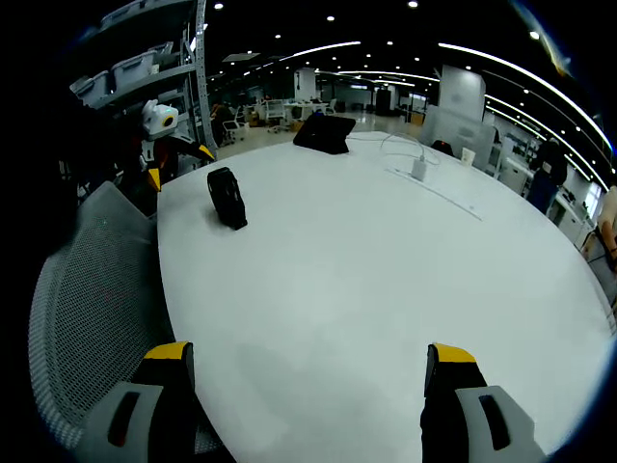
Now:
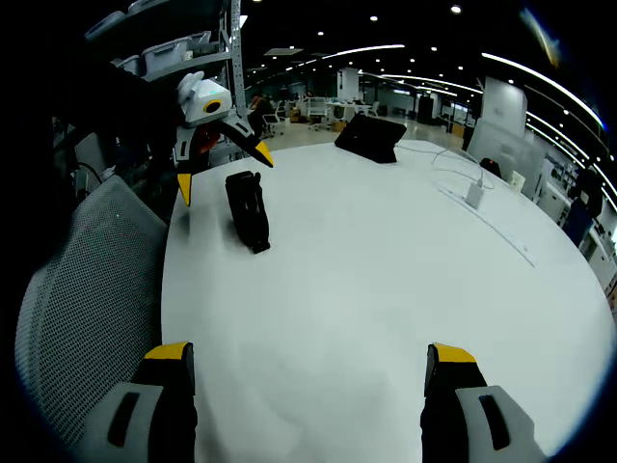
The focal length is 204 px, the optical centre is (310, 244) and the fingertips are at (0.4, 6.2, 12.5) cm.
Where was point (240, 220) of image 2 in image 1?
[222, 205]
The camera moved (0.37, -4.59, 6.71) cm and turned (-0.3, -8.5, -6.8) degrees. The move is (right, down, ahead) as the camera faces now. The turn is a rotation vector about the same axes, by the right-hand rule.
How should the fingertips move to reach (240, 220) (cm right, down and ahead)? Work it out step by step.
Match in image 1: (222, 205)
Lens distortion: too large to triangulate
Depth by eye ~ 25.4 cm
Right of the camera ~ -9.1 cm
Down from the camera ~ -3.2 cm
Offset = (right, down, depth) - fingertips = (-9.1, -3.2, 25.4) - (0.4, 6.2, 12.5) = (-9.5, -9.4, 12.9) cm
Between the fingers? no
